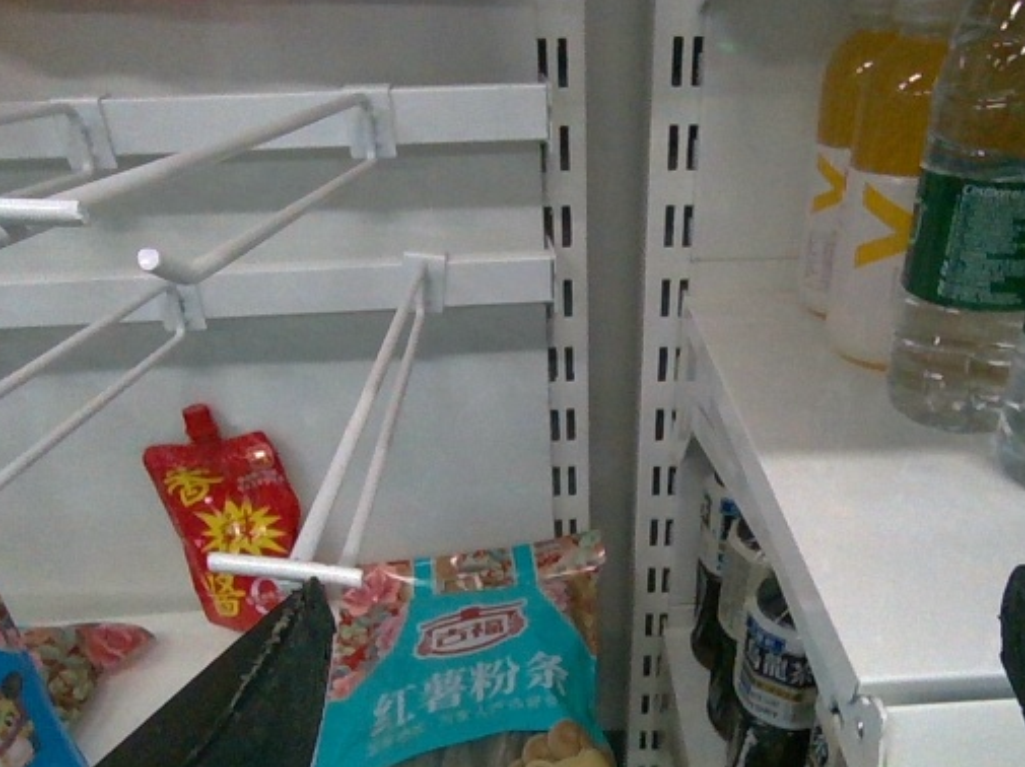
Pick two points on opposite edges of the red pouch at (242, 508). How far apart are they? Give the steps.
True size ≈ 8.6 cm
Endpoints: (179, 534), (290, 489)
Size in the image = sqrt((290 - 179)^2 + (534 - 489)^2) = 120 px
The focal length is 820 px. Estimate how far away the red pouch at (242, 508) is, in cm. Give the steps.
Depth = focal length * true size / size in the image = 820 * 8.6 / 120 = 58.8 cm
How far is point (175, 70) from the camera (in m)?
0.432
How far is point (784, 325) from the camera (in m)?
0.492
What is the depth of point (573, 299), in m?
0.551
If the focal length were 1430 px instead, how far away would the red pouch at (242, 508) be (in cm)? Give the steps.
Depth = focal length * true size / size in the image = 1430 * 8.6 / 120 = 102.5 cm
